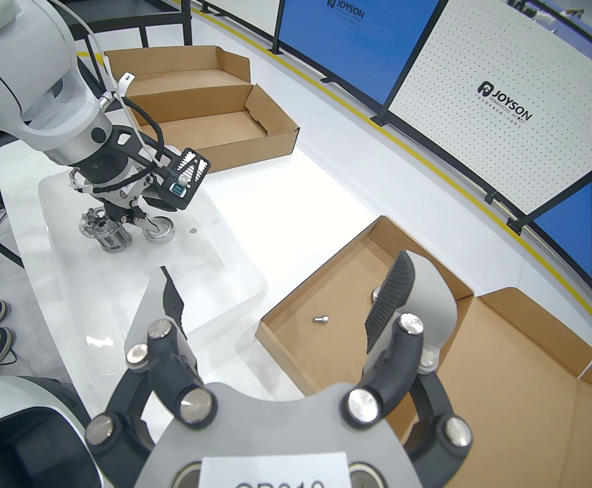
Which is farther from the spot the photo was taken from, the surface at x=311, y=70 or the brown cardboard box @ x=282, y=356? The surface at x=311, y=70.
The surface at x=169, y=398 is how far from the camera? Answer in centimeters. 6.1 centimeters.
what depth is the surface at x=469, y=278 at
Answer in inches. 42.9 inches.
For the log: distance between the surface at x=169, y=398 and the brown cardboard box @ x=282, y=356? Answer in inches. 9.0 inches.
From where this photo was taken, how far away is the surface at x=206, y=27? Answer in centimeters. 200.7 centimeters.
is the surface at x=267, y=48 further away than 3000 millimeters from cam No.
